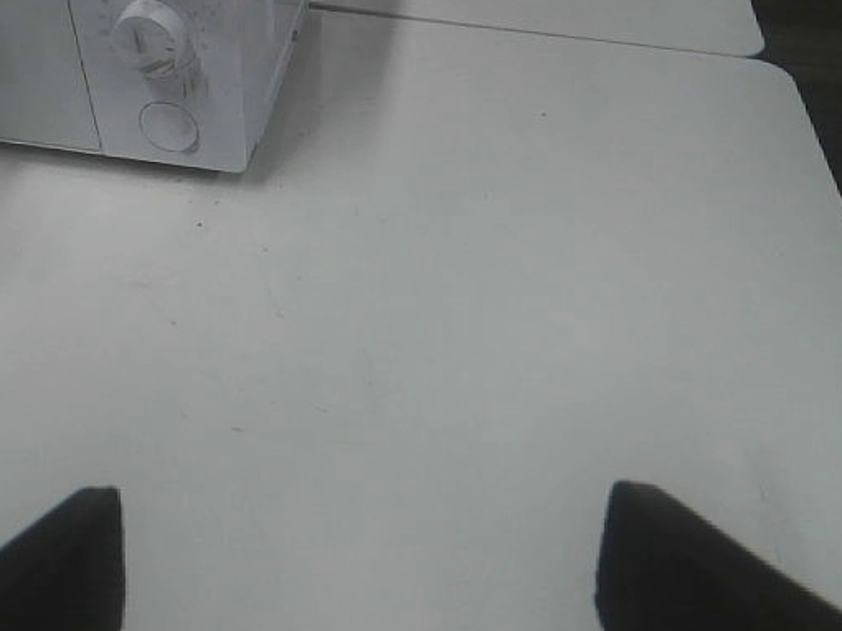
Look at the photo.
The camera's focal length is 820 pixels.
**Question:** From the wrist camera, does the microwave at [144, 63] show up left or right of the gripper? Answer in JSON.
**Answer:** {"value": "left"}

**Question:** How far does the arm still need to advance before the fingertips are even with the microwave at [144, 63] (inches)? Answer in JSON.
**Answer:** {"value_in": 15.0}

